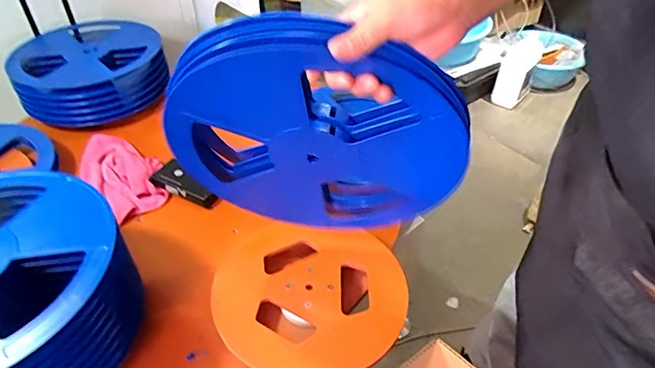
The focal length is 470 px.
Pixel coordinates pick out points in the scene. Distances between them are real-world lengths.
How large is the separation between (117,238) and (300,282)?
0.845 feet

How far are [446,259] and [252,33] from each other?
1.253 meters

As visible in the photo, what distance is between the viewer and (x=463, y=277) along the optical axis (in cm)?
145.3

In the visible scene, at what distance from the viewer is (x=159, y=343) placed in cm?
62.9

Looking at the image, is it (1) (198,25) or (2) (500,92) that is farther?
(2) (500,92)

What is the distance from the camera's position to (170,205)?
0.822 meters

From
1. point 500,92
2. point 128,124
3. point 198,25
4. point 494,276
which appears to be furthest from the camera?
point 500,92

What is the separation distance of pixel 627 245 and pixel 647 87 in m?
0.169

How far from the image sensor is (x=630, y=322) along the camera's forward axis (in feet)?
1.451

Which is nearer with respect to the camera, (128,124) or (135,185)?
(135,185)

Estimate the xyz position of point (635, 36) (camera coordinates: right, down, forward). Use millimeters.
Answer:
(163, -78, 254)

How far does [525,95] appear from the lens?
1848 mm

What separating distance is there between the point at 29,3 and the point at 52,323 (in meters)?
1.546

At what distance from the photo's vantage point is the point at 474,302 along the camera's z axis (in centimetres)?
119.3

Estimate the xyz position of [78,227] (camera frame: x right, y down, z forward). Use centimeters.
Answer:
(-30.3, 5.3, 55.5)

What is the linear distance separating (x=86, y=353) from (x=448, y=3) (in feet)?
1.705

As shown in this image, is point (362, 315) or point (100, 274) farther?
point (362, 315)

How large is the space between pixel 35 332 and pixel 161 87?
670mm

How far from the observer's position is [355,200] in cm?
62.0

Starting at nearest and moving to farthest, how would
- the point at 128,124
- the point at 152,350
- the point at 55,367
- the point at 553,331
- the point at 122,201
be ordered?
the point at 55,367 < the point at 553,331 < the point at 152,350 < the point at 122,201 < the point at 128,124

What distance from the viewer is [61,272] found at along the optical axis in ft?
1.857

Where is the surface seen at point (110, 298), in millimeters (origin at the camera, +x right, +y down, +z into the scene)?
(-254, 135, 536)

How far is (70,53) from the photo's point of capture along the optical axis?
99.6 cm
